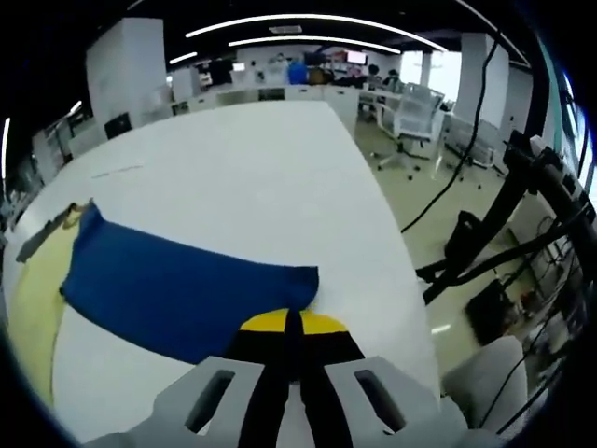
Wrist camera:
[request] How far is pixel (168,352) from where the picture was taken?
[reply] I'd estimate 9.8 centimeters.
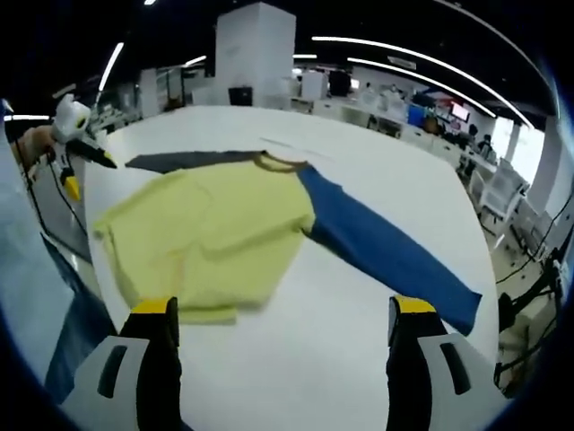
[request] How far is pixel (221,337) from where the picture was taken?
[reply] I'd estimate 15.1 centimeters.
